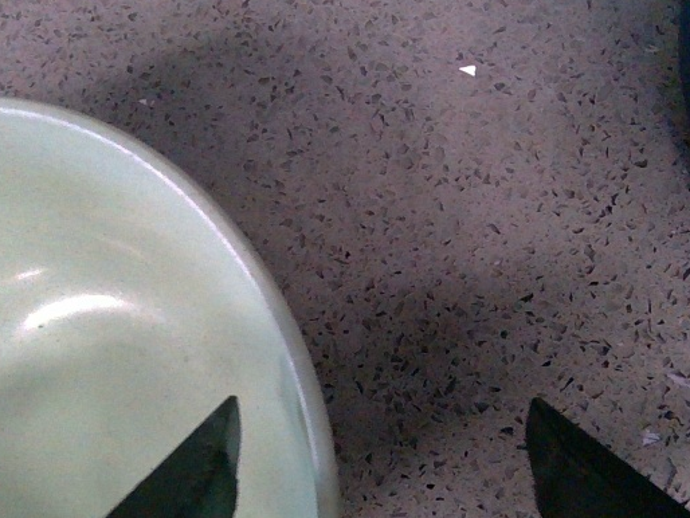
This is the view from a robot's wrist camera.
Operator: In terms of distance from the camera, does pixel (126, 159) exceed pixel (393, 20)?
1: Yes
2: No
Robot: 2
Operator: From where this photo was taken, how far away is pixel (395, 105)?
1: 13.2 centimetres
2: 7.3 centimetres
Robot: 1
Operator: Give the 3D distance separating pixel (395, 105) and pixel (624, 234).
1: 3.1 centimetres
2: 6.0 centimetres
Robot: 2
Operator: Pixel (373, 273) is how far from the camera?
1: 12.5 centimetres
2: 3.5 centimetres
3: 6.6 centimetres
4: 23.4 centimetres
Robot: 1
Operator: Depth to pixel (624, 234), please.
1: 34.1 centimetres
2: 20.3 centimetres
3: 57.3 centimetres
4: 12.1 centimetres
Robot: 4
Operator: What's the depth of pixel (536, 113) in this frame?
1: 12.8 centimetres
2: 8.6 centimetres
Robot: 1
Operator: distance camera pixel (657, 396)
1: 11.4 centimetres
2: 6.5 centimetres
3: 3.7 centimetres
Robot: 1
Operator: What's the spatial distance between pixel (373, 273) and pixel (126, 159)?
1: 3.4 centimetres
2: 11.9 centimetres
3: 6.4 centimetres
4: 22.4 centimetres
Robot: 3
